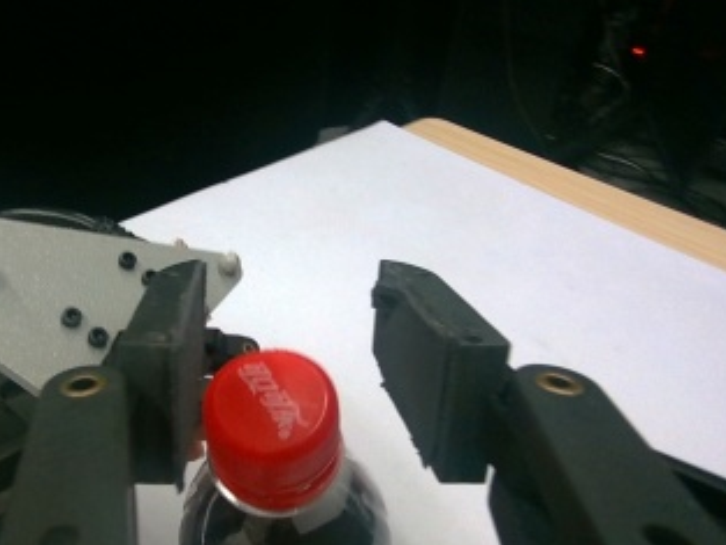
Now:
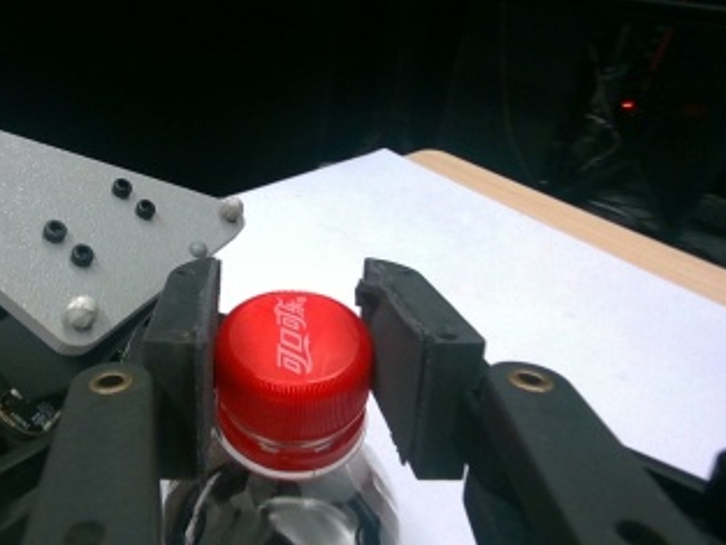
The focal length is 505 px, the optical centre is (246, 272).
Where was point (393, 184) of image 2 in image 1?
[393, 158]
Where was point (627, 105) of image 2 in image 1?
[638, 51]
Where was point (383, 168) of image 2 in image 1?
[383, 141]
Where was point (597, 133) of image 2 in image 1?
[605, 83]
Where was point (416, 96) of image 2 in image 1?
[416, 55]
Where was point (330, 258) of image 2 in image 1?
[331, 239]
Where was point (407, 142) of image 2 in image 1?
[408, 105]
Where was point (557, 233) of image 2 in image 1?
[560, 201]
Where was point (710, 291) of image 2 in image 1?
[714, 254]
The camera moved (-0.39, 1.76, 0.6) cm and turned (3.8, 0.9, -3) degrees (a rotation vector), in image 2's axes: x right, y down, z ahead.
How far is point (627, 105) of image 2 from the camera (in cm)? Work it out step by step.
Match in image 1: (638, 51)
Lens distortion: small
Without the rotation = (638, 51) rotated by (-3.8, -0.9, 3) degrees = (626, 112)
Parallax in y = 112 - 105 = 7 px, too small to triangulate
Depth ≈ 148.3 cm
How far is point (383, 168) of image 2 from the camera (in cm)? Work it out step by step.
Match in image 1: (383, 141)
Lens distortion: small
Without the rotation = (383, 141) rotated by (-3.8, -0.9, 3) degrees = (378, 184)
Parallax in y = 184 - 168 = 16 px
Pixels from centre = 184 - 272 = -88 px
Depth = (focal length × move down - pixels from centre × move ahead) / parallax = (505 × 1.76 - (-88) × 0.6) / 16 = (888.8 - (-52.8)) / 16 = 941.6 / 16 = 58.9 cm
